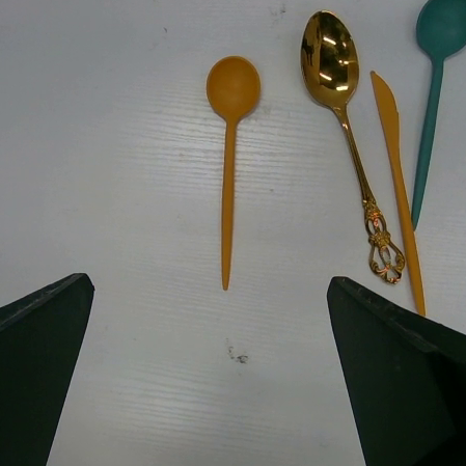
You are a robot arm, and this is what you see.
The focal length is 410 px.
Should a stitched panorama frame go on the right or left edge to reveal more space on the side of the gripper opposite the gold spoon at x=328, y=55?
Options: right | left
left

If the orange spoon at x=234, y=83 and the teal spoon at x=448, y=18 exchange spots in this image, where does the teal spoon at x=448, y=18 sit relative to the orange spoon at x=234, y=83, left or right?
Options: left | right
left

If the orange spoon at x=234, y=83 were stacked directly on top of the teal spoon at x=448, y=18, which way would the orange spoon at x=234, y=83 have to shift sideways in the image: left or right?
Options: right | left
right

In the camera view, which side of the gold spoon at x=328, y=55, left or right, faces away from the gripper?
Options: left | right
right

